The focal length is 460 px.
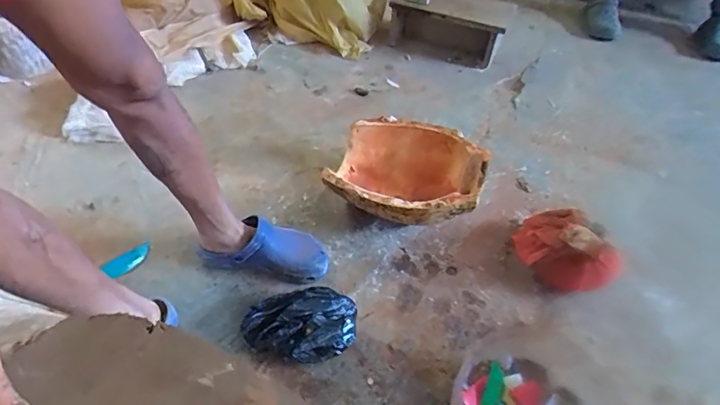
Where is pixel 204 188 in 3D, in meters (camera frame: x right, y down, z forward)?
(-0.264, -0.024, 0.783)

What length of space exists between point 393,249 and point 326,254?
0.156 meters

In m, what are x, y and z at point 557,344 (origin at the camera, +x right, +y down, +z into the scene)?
(0.358, 0.257, 0.836)

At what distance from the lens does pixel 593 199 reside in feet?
3.686

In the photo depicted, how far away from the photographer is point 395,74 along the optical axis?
143.3 cm

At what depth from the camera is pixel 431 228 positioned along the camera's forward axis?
1050 mm

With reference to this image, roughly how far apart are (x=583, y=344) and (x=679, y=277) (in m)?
0.360

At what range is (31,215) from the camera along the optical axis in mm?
580

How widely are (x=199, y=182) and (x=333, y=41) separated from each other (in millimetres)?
914

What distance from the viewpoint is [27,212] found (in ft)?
1.885

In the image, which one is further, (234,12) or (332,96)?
(234,12)

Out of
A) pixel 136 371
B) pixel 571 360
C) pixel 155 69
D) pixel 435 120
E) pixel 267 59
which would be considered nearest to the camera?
pixel 136 371

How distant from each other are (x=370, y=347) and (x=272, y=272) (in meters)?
0.257

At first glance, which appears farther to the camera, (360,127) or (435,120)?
(435,120)

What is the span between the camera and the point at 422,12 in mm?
1554

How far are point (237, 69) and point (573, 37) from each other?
1.097 metres

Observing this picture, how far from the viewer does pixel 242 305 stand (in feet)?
2.966

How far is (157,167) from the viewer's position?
72.7 cm

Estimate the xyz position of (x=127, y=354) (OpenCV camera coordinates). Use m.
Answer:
(-0.215, 0.140, 0.427)

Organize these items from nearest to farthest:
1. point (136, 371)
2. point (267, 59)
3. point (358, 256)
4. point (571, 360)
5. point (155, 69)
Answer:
point (136, 371)
point (155, 69)
point (571, 360)
point (358, 256)
point (267, 59)

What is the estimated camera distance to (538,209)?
1134 millimetres

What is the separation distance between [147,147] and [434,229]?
621 millimetres

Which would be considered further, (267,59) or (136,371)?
(267,59)
